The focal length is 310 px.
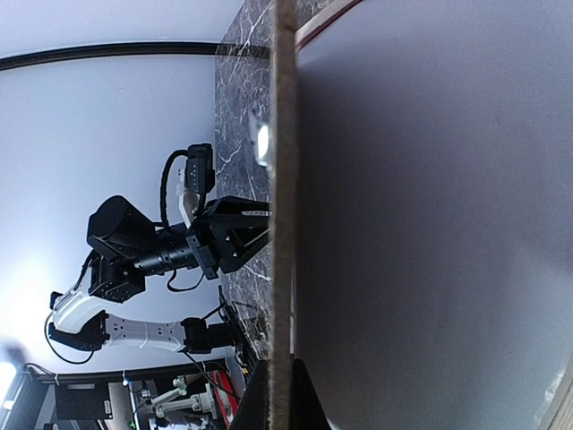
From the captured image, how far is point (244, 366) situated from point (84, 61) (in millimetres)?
939

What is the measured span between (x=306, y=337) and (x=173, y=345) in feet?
1.393

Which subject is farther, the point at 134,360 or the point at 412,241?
the point at 134,360

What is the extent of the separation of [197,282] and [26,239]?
21.62 inches

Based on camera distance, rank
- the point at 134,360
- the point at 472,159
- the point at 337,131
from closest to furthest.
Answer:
the point at 472,159, the point at 337,131, the point at 134,360

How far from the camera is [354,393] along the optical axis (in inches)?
9.92

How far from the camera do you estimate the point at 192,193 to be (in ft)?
1.082

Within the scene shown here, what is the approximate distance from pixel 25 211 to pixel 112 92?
0.426 meters

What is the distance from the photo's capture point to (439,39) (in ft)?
0.466

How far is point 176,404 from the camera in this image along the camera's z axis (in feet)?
4.316

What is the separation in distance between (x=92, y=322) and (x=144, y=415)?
78.8 centimetres

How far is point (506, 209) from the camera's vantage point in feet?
0.395

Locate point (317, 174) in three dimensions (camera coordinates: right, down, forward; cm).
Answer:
(3.7, -3.9, 29.0)

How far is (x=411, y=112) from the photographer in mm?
174

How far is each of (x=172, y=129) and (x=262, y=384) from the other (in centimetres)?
83.6

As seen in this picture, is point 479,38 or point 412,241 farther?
point 412,241

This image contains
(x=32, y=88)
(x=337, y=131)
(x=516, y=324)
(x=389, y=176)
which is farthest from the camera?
(x=32, y=88)

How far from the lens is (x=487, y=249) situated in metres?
0.132

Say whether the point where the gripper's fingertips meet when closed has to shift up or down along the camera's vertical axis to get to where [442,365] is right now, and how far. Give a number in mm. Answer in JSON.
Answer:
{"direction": "down", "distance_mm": 43}

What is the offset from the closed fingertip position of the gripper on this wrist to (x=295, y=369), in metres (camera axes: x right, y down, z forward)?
(0.004, -0.007, -0.013)

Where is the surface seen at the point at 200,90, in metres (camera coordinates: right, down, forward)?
(-0.225, -0.357, 0.812)

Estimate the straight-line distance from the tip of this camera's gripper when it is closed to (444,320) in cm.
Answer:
12.1

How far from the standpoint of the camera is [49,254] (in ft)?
2.346

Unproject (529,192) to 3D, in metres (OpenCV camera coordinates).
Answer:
(0.115, -0.011, 0.108)

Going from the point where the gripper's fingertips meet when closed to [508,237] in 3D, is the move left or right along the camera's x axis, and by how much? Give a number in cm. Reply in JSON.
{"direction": "right", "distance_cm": 11.1}

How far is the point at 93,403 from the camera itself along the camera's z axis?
86.8cm

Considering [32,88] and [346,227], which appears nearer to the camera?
[346,227]
